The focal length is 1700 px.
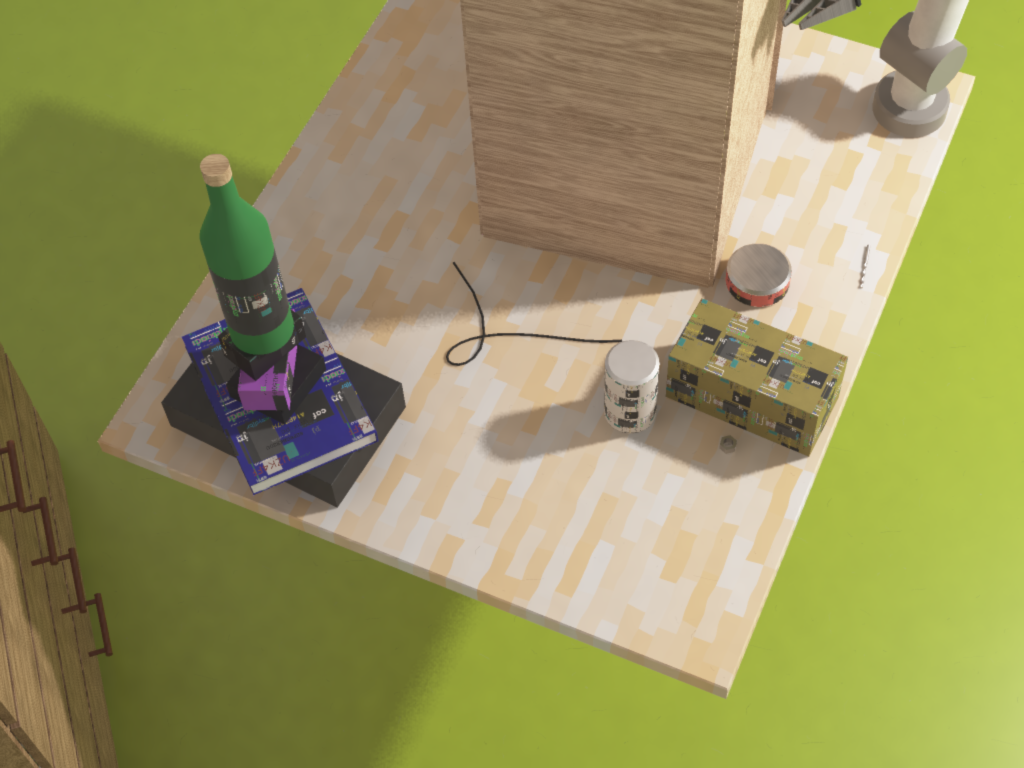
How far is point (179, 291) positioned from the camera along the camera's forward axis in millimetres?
3074

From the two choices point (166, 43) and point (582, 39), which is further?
point (166, 43)

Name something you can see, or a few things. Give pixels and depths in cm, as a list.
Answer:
- can (631, 386): 204.8 cm

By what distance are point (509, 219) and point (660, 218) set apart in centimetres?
21.8

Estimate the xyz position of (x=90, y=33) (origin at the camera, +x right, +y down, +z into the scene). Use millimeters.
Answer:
(-851, -708, 3424)

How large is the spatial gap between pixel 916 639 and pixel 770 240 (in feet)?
2.471

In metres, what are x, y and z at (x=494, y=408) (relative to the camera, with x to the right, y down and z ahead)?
(-0.022, 0.031, 2.174)

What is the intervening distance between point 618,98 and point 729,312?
0.312 m

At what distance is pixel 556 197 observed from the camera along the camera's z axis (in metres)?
2.197

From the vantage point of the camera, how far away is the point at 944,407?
113.56 inches

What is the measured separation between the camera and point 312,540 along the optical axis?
2795mm

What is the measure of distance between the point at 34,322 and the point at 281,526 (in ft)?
2.086

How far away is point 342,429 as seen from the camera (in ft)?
6.790

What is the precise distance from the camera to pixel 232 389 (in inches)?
81.74

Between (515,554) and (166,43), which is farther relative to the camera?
(166,43)

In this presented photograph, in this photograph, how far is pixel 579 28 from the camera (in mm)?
1922

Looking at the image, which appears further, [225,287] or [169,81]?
[169,81]

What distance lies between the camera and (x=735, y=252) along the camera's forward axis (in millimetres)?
2250
